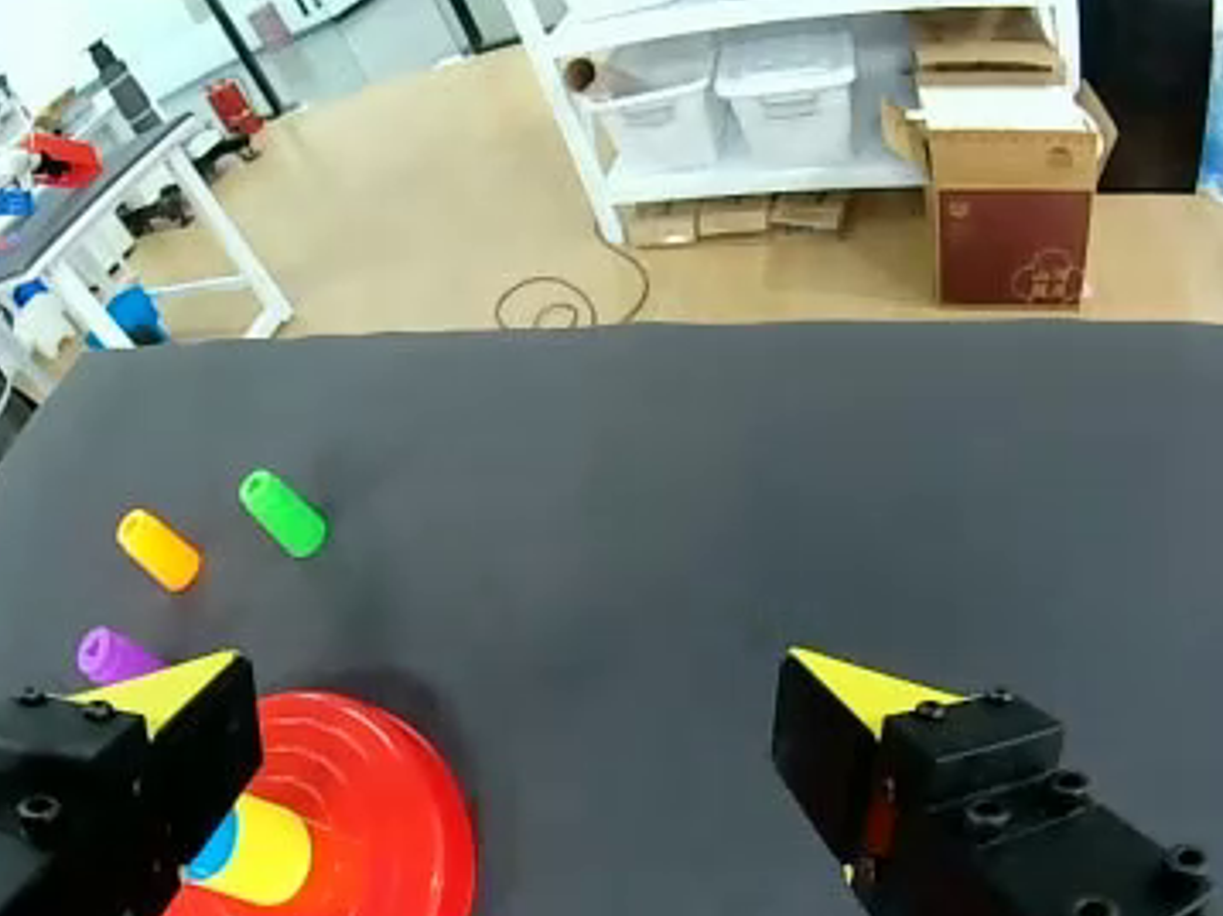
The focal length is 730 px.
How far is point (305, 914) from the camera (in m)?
0.237
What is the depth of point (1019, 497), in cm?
27.3
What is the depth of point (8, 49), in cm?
319.9
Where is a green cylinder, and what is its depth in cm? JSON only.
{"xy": [281, 510], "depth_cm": 39.9}
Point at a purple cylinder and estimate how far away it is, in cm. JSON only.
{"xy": [114, 657], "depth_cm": 34.2}
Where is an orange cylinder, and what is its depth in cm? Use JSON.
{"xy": [152, 545], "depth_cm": 41.7}
